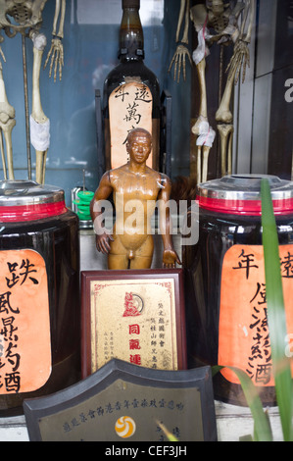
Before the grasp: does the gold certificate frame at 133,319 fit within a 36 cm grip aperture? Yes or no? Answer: yes
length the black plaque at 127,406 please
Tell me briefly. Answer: Maybe 31.0 cm.
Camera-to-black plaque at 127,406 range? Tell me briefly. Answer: The depth is 97.1 cm.
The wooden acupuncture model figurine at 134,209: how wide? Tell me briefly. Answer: Around 17.0 cm across.
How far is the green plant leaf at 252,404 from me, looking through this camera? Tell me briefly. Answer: 79.2 cm, roughly.
